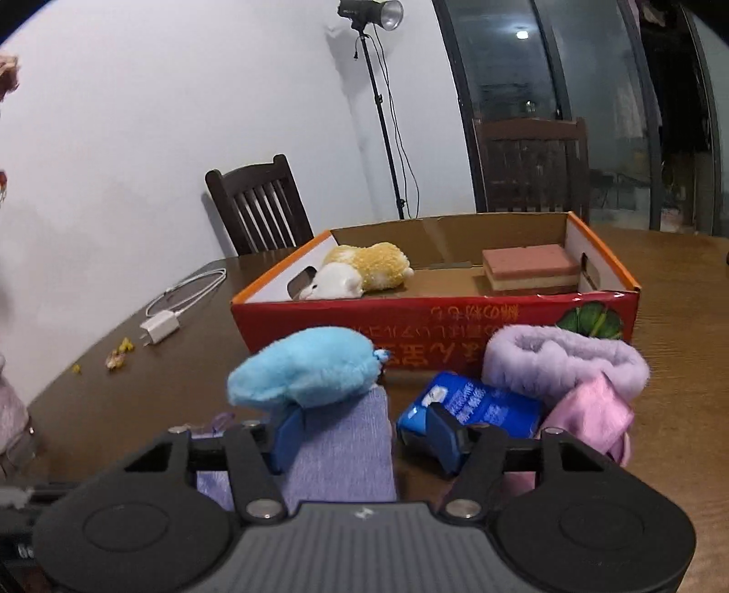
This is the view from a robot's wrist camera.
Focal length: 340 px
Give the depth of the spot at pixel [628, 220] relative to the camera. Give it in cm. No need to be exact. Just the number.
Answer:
152
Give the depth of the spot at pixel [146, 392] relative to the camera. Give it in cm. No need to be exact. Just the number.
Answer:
32
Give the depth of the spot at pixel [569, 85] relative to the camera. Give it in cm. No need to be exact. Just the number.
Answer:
123
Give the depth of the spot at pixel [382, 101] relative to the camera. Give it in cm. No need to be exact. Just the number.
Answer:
141
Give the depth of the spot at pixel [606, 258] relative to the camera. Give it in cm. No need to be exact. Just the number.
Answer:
22
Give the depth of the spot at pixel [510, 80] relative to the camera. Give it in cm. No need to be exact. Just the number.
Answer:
136
